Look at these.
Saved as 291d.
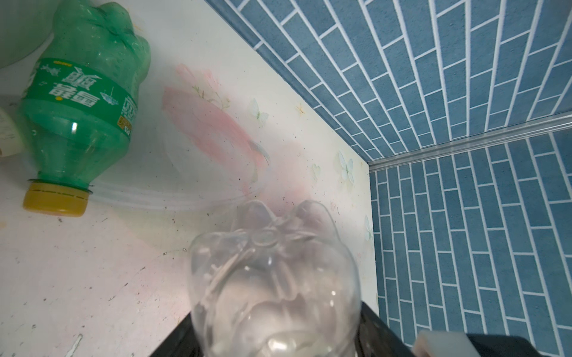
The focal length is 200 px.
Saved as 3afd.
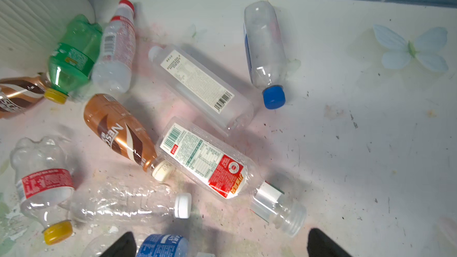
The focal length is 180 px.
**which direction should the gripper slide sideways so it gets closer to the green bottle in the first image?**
Left.

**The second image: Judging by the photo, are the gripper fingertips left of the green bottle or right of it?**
Right.

